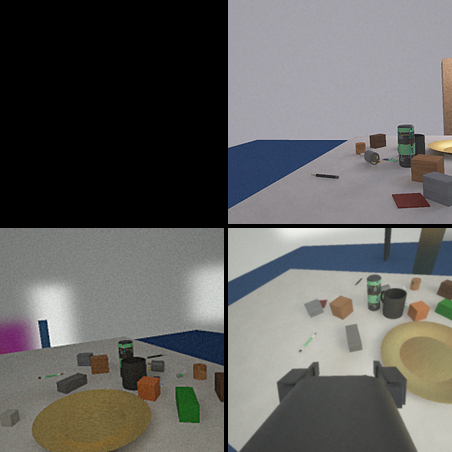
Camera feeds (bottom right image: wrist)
Estimate how much forward motion is left before the fingertips come level with the plate. In m, please. Use a full sentence.
The axial distance from the jaws to the plate is 0.200 meters.
You're trying to reach the mug. Move left or right? Use a full sentence.
Aligning the TCP with the mug requires a shift to the right.
How far must I push the gripper forward so the fingertips line up with the block at (353, 337) (m)? Use a full sentence.
Moving straight along its axis, the tool tip reaches the level of the block at (353, 337) after 0.268 meters.
Which way is the plate, left or right of the gripper jaws? Use a full sentence.
Horizontally, the plate is offset from the gripper to the right.
what in-plane offset gets the end effector aligned with the can at (374, 292) in the wrist cam view
In m, please. Use a full sentence.
For a straight-on approach to the can at (374, 292), shift the end effector 0.085 meters to the right and 0.145 meters up.
Lateral offset direction of the pencil at (307, 342) relative to the TCP: left or right? Use a full sentence.
Relative to the gripper, the pencil at (307, 342) is on the left.
State the lateral offset of the block at (353, 337) with respect to the gripper tips. In m, please. Use a full sentence.
Measured sideways from the fingers, the position of the block at (353, 337) is 0.008 meters to the right.
